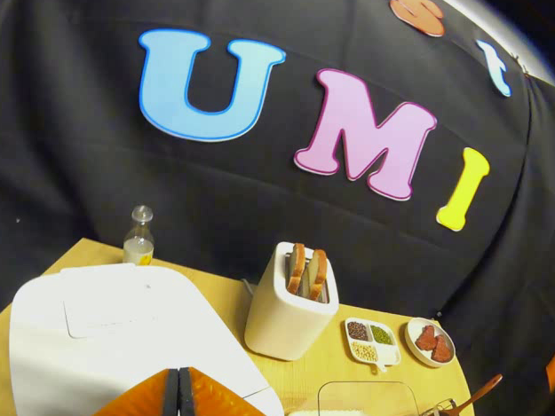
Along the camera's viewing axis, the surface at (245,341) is 0.483 m out.
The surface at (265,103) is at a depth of 0.603 m.
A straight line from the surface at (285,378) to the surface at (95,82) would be 0.816 m long.
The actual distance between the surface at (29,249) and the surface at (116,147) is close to 0.452 m.
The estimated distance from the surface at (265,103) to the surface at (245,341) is 0.562 m.
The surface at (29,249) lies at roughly 0.576 m from the camera.
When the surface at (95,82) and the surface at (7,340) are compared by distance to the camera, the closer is the surface at (7,340).
